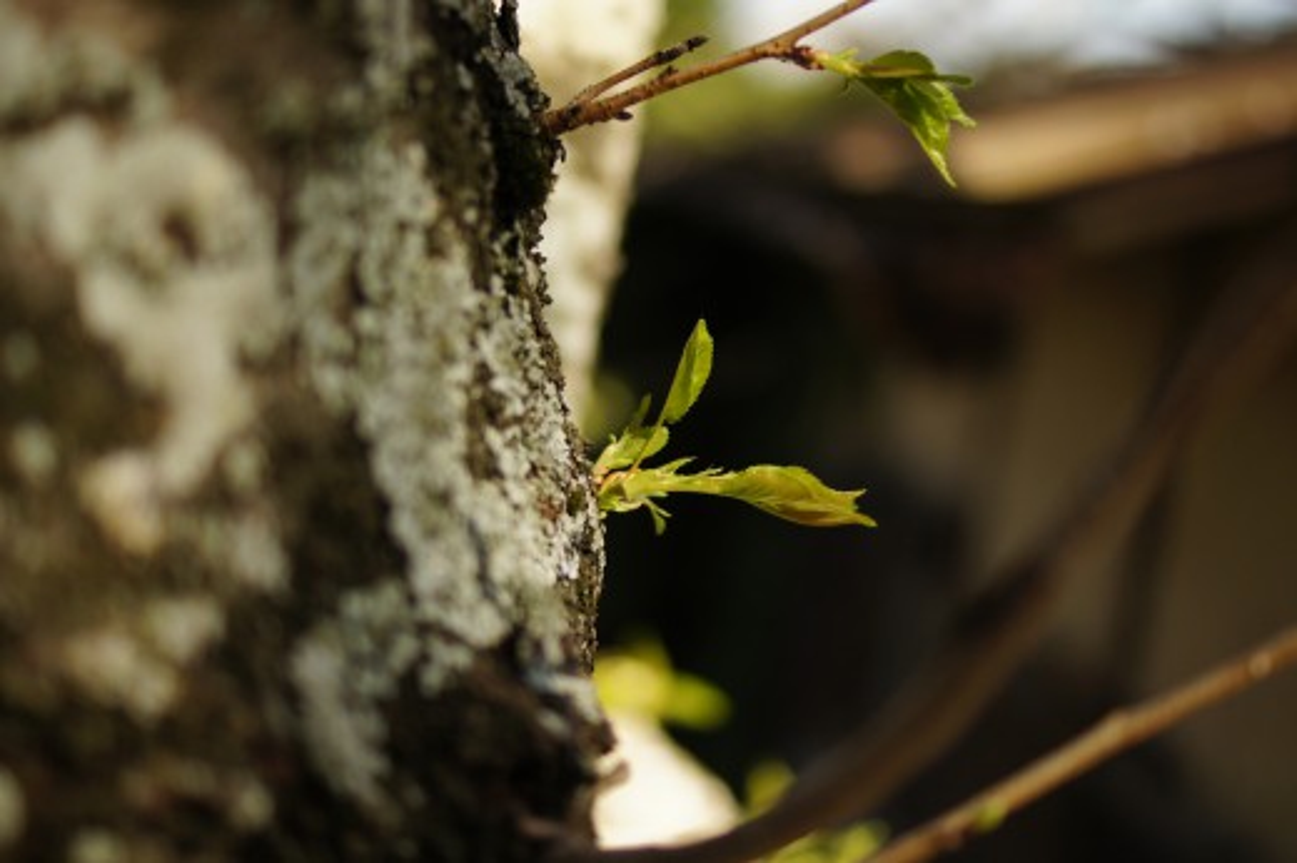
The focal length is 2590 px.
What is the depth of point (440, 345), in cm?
38.1
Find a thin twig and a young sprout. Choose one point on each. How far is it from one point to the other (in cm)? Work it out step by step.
Thin twig: pixel (642, 68), depth ≈ 41.2 cm
Young sprout: pixel (717, 482), depth ≈ 42.1 cm
Offset across the image ≈ 6.7 cm
Depth offset = 42.1 − 41.2 = 0.9 cm
Distance = √(offset across the image² + depth offset²) = √(6.7² + 0.9²) = 6.8 cm
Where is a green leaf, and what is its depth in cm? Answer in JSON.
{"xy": [786, 495], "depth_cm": 42.1}
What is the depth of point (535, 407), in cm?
40.7
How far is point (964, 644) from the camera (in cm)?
34.5
